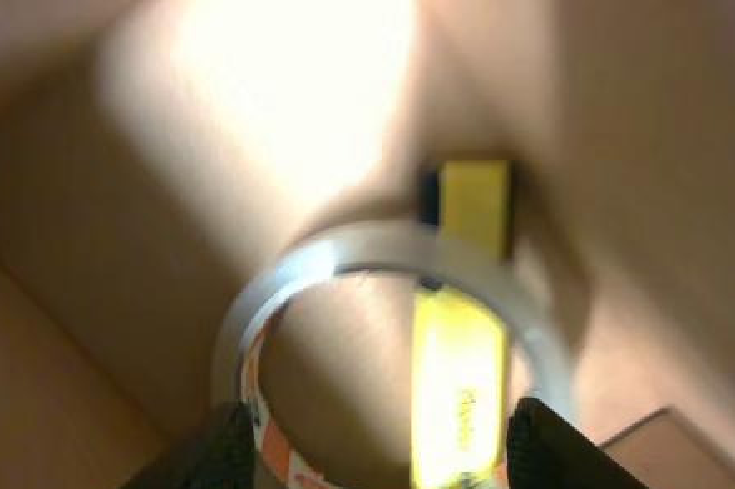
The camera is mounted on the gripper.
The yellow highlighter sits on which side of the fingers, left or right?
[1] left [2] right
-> [2]
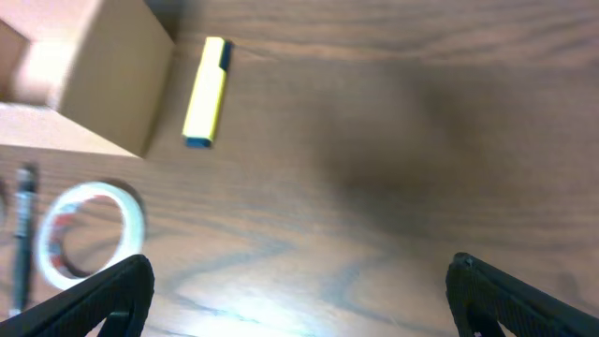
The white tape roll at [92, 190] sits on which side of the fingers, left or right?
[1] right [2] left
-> [2]
